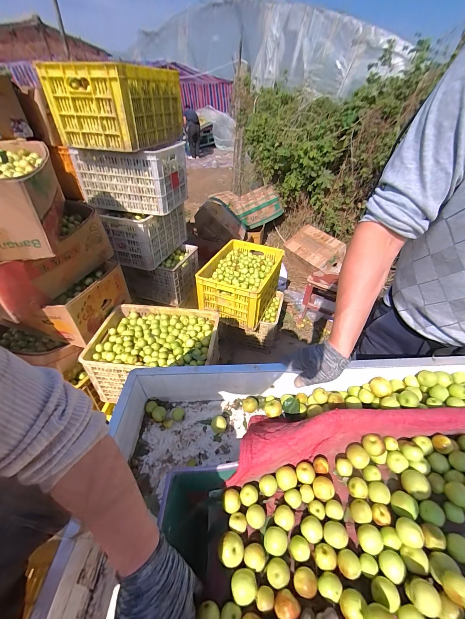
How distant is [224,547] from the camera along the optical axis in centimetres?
39.9

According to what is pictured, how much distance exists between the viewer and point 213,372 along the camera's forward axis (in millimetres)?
579

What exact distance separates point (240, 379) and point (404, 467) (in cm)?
33.5

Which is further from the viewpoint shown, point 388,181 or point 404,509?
point 388,181

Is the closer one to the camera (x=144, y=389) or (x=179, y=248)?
(x=144, y=389)

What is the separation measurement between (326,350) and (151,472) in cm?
42.2

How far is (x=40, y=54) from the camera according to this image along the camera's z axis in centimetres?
102.7

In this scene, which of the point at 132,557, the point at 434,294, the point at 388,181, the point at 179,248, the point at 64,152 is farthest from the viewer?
the point at 179,248

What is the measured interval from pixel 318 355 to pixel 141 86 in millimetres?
1309

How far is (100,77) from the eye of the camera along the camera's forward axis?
0.984 metres

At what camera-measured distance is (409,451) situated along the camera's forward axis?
473 mm

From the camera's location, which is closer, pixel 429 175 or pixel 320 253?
pixel 429 175

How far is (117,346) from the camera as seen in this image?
103.9 centimetres

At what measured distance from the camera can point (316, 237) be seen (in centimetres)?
264.8

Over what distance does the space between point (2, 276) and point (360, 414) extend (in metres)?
1.006

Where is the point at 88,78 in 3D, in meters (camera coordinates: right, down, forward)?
(-0.539, -0.868, 1.002)

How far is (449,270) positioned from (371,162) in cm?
205.9

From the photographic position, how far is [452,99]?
38.8 centimetres

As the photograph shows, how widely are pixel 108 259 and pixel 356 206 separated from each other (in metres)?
2.314

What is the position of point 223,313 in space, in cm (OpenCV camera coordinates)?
(-5.5, 2.6, 154.8)

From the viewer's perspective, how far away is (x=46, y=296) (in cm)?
94.2

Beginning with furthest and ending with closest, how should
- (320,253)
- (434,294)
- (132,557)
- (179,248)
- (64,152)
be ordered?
1. (320,253)
2. (179,248)
3. (64,152)
4. (434,294)
5. (132,557)

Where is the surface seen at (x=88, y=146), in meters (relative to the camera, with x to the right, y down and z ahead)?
(-0.638, -0.722, 1.179)
